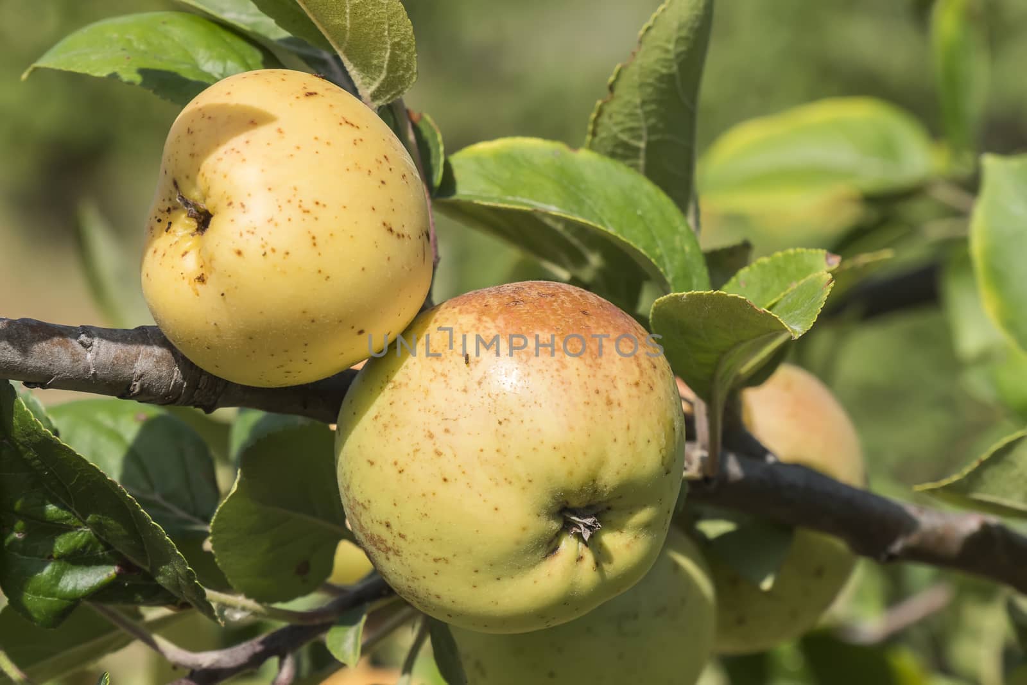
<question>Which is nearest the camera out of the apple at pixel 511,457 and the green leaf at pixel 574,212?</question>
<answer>the apple</answer>
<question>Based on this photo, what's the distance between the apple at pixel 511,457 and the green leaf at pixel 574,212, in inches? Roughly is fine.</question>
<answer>about 3 inches</answer>
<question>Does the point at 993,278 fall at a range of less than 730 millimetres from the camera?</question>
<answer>yes</answer>
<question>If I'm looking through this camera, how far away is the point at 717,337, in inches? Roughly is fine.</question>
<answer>about 12 inches</answer>
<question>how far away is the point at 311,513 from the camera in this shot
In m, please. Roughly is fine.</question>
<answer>about 0.33 metres</answer>
